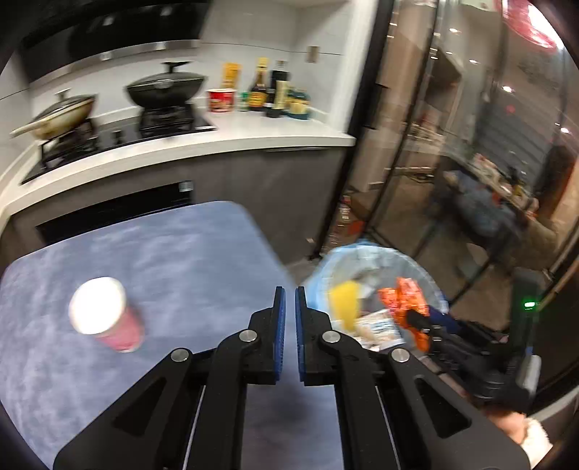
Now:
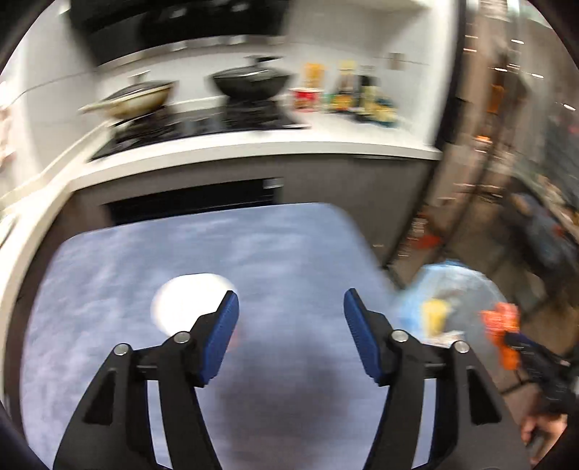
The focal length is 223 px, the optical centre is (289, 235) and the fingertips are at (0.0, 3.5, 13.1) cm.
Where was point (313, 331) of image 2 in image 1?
[210, 322]
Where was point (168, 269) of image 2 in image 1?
[85, 280]
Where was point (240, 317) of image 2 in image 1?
[145, 317]
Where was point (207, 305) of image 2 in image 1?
[113, 308]
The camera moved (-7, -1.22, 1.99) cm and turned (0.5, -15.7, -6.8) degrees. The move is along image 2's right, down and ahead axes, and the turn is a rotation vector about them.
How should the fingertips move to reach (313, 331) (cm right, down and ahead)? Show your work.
In image 1: (210, 322)
Lens distortion: too large to triangulate
Estimated depth ≈ 25.8 cm
Right of the camera ≈ 3.0 cm
Down from the camera ≈ 12.0 cm
Offset = (right, down, depth) - fingertips = (3.0, 12.0, 25.8) - (0.0, 3.5, 13.1) = (3.0, 8.5, 12.7) cm
Between the fingers? no
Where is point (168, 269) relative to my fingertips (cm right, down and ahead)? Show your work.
In image 1: (85, 280)
Lens distortion: too large to triangulate
Estimated depth ≈ 31.2 cm
Right of the camera ≈ -19.1 cm
Down from the camera ≈ 5.4 cm
Offset = (right, down, depth) - fingertips = (-19.1, 5.4, 31.2) - (0.0, 3.5, 13.1) = (-19.1, 1.9, 18.1) cm
Between the fingers? no
